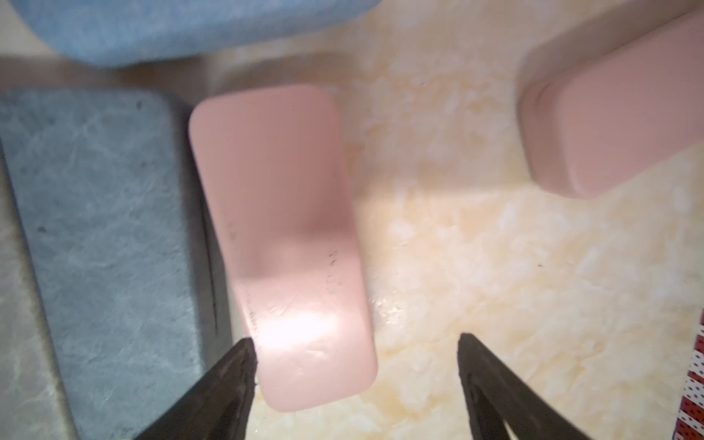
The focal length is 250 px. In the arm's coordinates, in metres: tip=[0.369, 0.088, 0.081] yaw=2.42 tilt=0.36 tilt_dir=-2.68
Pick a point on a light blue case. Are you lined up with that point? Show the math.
Light blue case: at (191, 23)
Where the gripper would land: (343, 304)
Error right in the image ~ -0.065 m
Error up in the image ~ 0.124 m
Image right, in the arm's axes = (cos(yaw), sin(yaw)) = (cos(2.42), sin(2.42)) = (-0.751, 0.661)
Image up, in the arm's axes = (-sin(yaw), cos(yaw)) = (-0.661, -0.751)
Move = error right * image right + error up * image up = -0.065 * (-0.751, 0.661) + 0.124 * (-0.661, -0.751) = (-0.033, -0.136) m
Target = tip + move = (0.369, 0.088) + (-0.033, -0.136) = (0.336, -0.048) m
Length of the move = sqrt((-0.033)**2 + (-0.136)**2) = 0.140 m
Lined up (within 0.02 m)? 0.140 >= 0.02, so no
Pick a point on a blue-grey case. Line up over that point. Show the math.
Blue-grey case: at (106, 235)
Where the gripper would land: (343, 304)
Error right in the image ~ -0.107 m
Error up in the image ~ 0.040 m
Image right, in the arm's axes = (cos(yaw), sin(yaw)) = (cos(2.42), sin(2.42)) = (-0.751, 0.661)
Image up, in the arm's axes = (-sin(yaw), cos(yaw)) = (-0.661, -0.751)
Move = error right * image right + error up * image up = -0.107 * (-0.751, 0.661) + 0.040 * (-0.661, -0.751) = (0.054, -0.101) m
Target = tip + move = (0.369, 0.088) + (0.054, -0.101) = (0.423, -0.013) m
Length of the move = sqrt(0.054**2 + (-0.101)**2) = 0.115 m
Lined up before moving (within 0.02 m)? 0.115 >= 0.02, so no
